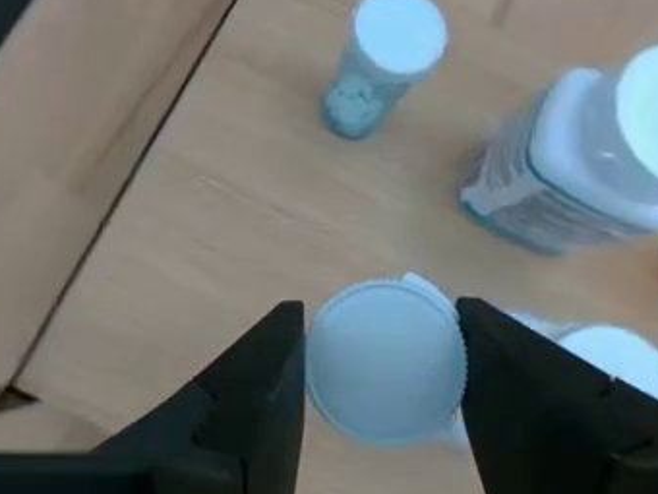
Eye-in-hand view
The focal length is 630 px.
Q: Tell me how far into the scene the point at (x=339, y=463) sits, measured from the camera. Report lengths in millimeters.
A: 208
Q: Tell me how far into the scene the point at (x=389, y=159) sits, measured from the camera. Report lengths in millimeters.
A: 228
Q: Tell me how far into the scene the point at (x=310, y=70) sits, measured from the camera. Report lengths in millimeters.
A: 227
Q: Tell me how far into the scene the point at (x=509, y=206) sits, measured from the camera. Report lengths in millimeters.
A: 203
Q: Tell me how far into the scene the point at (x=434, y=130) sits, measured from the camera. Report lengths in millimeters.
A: 233
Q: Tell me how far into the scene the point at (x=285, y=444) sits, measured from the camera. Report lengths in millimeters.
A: 82
